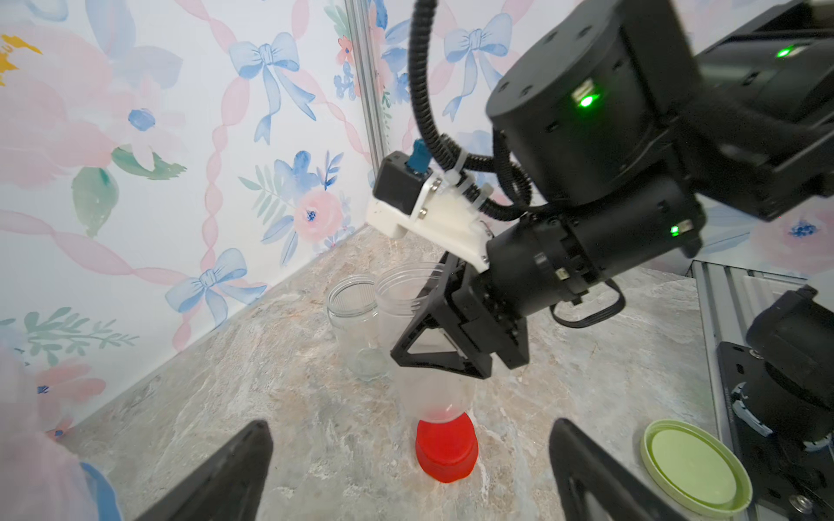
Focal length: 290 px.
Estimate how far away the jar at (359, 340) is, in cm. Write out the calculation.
Actual size ≈ 14.4 cm
Endpoints: (347, 277), (367, 380)
Size in the image = √((367 - 347)² + (380 - 277)²) = 105 px
Depth = focal length · actual size / size in the image = 290 · 14.4 / 105 = 39.8 cm
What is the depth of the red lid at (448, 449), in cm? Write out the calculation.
Actual size ≈ 6.7 cm
Endpoints: (416, 455), (477, 444)
Size in the image = √((477 - 416)² + (455 - 444)²) = 62 px
Depth = focal length · actual size / size in the image = 290 · 6.7 / 62 = 31.3 cm
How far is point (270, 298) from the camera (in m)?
0.60
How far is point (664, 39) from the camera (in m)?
0.11
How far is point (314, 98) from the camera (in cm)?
64.2
